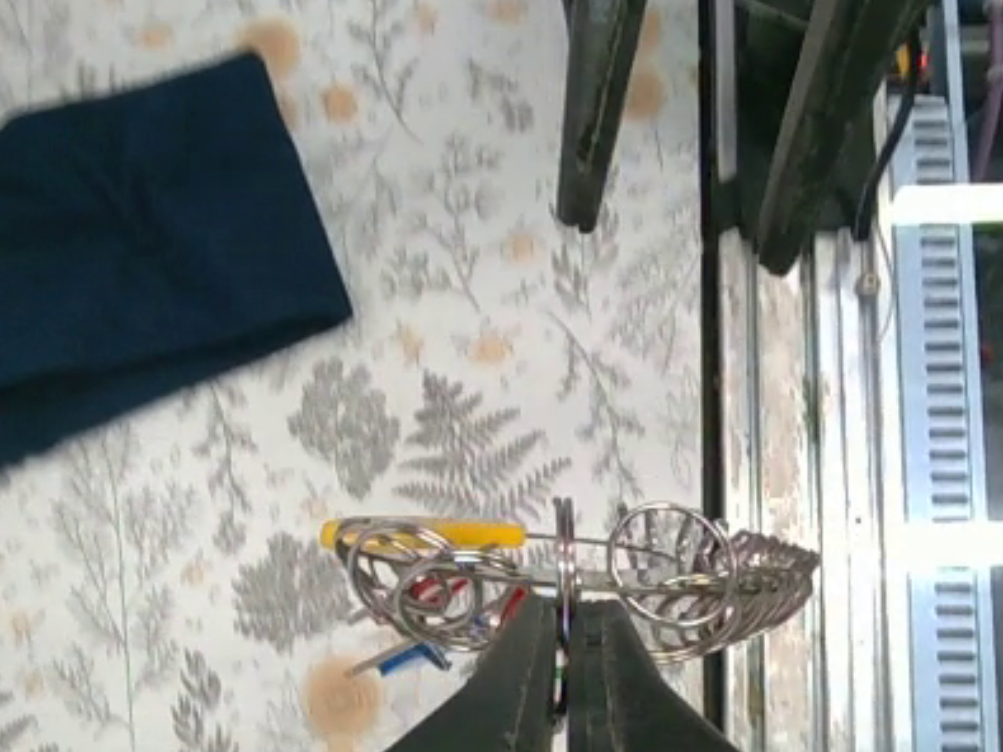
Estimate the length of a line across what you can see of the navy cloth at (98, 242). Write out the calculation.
Physical span ≈ 15.4 cm
Opposite edges: (54, 108), (151, 400)
Span in the image = √((151 − 54)² + (400 − 108)²) = 308 px
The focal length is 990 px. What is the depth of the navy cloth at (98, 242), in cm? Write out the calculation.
Depth = focal length × physical span ÷ span in the image = 990 × 15.4 ÷ 308 = 49.5 cm
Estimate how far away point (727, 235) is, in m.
0.518
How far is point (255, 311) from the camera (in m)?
0.494
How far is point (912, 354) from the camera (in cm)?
50.0
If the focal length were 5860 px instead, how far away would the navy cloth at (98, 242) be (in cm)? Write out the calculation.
Depth = focal length × physical span ÷ span in the image = 5860 × 15.4 ÷ 308 = 293.0 cm
